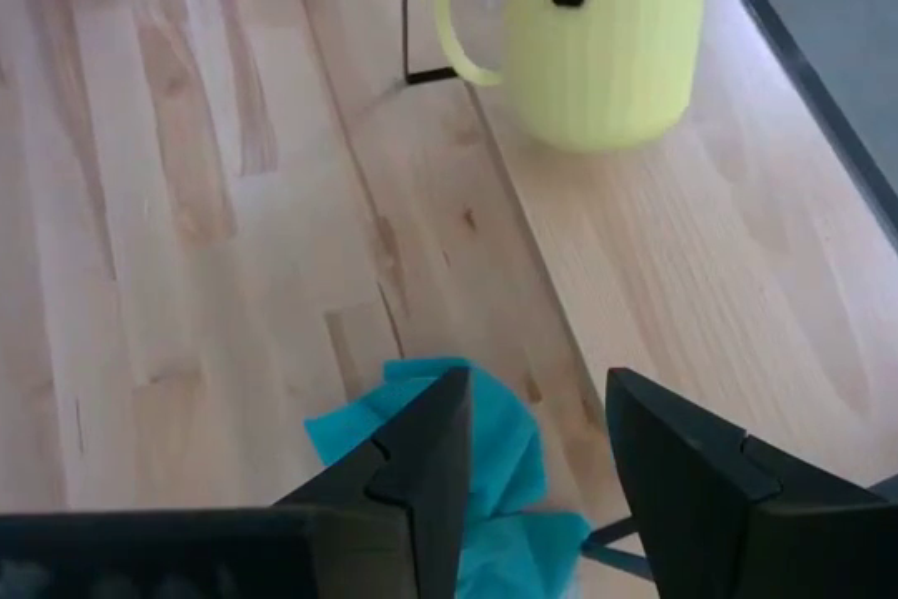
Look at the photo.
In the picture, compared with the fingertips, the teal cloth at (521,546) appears lower.
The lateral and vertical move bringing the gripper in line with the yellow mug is 3 centimetres to the right and 7 centimetres up.
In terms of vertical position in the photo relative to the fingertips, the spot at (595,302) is further up.
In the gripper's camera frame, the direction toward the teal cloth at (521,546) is down.
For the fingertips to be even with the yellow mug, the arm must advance 13 centimetres.
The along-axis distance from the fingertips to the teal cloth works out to 16 centimetres.
